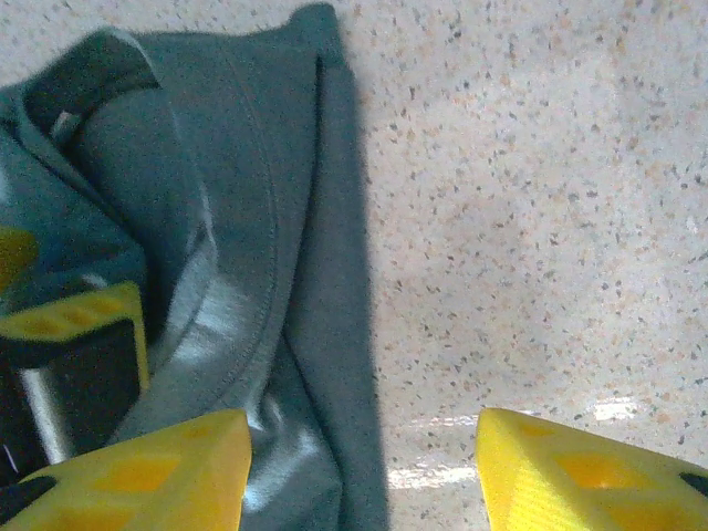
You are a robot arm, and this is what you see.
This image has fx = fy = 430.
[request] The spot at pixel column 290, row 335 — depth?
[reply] Approx. 18.6 cm
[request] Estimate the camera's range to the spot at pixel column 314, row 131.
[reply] Approx. 17.4 cm
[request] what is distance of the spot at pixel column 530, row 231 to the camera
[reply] Approx. 17.1 cm
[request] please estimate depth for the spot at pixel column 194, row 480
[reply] Approx. 6.6 cm
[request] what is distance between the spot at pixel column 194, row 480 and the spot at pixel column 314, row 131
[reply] Approx. 13.9 cm
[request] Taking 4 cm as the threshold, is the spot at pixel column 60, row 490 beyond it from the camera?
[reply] Yes
